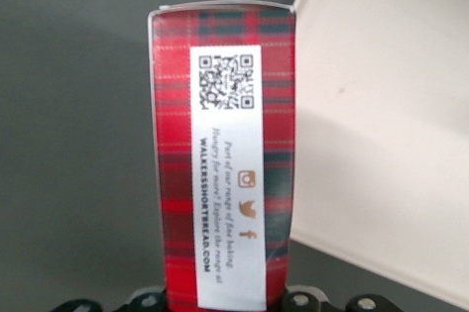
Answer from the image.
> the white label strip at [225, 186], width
It's about 0.7 in across.
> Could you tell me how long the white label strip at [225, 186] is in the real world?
2.7 in, roughly.
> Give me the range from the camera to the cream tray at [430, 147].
Estimated at 13.4 in.
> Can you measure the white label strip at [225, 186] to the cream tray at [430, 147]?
Close to 11.6 in.
